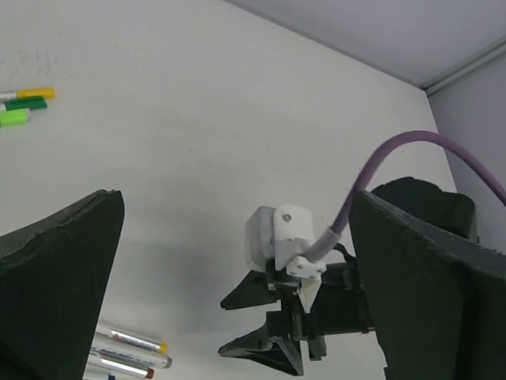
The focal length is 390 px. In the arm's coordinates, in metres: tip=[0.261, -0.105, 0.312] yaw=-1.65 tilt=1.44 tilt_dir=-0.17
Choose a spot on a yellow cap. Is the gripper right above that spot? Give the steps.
Yellow cap: pixel (46, 92)
Spot straight below the gripper: (67, 303)
Error right in the image ≈ -0.072 m
Error up in the image ≈ 0.210 m
Image right, in the arm's axes = (cos(yaw), sin(yaw)) = (cos(-1.65), sin(-1.65)) = (-0.079, -0.997)
Image up, in the arm's axes = (-sin(yaw), cos(yaw)) = (0.997, -0.079)
Move = error right × image right + error up × image up = -0.072 × (-0.079, -0.997) + 0.210 × (0.997, -0.079) = (0.215, 0.055) m
New position = tip + move = (0.261, -0.105) + (0.215, 0.055) = (0.476, -0.050) m
Distance to move = √(0.215² + 0.055²) = 0.222 m
Lined up (within 0.02 m)? 0.222 ≥ 0.02, so no
